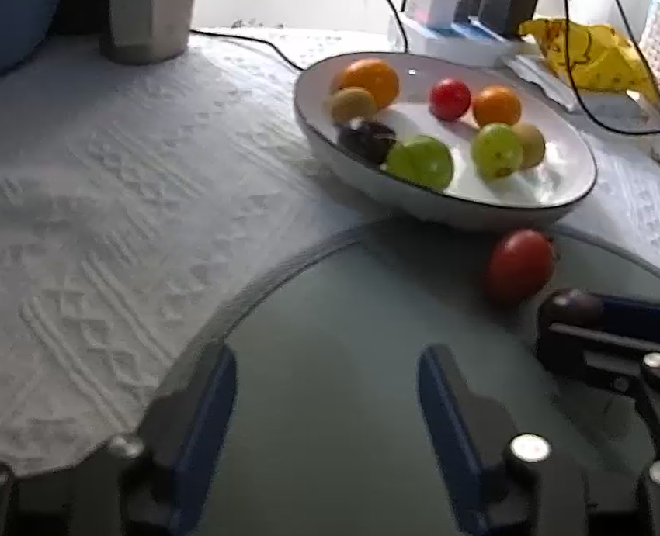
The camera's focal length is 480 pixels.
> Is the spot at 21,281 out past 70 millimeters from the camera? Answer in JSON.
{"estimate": true}
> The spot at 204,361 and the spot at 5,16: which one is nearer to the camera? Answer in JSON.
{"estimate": "spot at 204,361"}
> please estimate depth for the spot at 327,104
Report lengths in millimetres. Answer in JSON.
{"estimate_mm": 259}
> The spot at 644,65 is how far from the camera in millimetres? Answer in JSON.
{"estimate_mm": 320}
